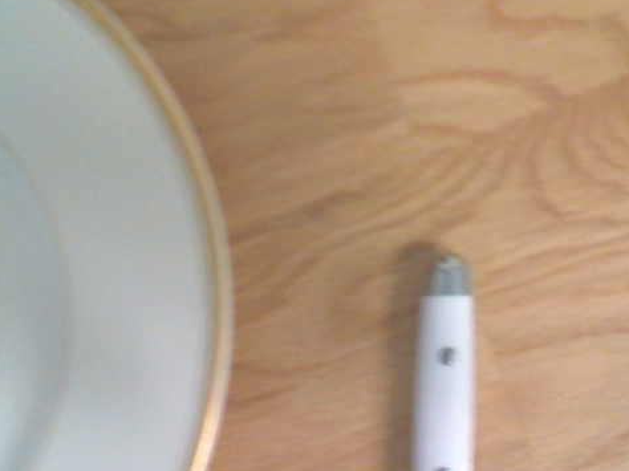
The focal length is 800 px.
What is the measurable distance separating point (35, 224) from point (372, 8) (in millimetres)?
117

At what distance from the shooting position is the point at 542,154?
0.236 m

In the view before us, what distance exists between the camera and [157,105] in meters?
0.219

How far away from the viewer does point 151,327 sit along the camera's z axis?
221 millimetres

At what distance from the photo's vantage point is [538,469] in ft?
0.751

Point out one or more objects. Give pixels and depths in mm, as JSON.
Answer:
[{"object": "white handle", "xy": [445, 413], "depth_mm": 217}]

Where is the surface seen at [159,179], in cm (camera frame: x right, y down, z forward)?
(-4.2, -1.5, 22.0)

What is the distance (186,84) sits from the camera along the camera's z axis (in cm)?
24.6

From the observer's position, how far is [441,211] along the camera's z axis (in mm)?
237

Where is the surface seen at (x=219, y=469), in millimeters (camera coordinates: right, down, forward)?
(-27, 68, 236)

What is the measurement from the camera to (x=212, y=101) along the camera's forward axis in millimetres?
245

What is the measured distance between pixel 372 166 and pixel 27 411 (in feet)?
0.393

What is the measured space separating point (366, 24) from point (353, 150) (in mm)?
39

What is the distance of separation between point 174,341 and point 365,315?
0.182 feet

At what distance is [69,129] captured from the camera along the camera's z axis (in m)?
0.225
